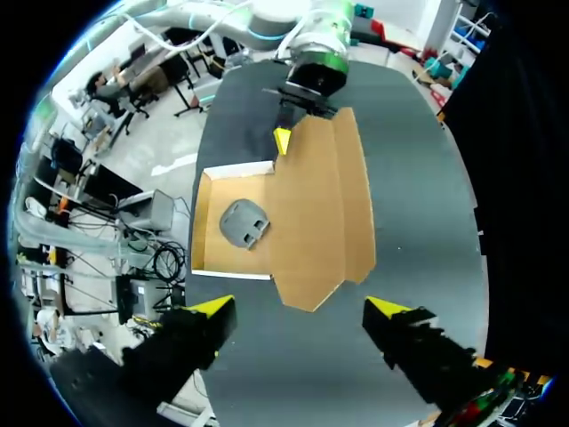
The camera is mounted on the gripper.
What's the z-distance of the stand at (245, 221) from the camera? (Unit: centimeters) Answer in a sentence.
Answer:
From the lens, the stand at (245, 221) is about 31.7 cm away.
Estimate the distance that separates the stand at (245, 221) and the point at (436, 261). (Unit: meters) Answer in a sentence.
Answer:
A string stretched from the stand at (245, 221) to the point at (436, 261) would measure 0.392 m.
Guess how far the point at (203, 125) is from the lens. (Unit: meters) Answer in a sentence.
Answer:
The point at (203, 125) lies at roughly 1.361 m from the camera.
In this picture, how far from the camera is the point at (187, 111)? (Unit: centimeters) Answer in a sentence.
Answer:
In this image, the depth of the point at (187, 111) is roughly 145.1 cm.
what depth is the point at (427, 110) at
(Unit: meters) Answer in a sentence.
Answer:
Looking through the camera, the point at (427, 110) is about 0.408 m away.
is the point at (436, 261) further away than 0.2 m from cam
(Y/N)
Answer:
Y
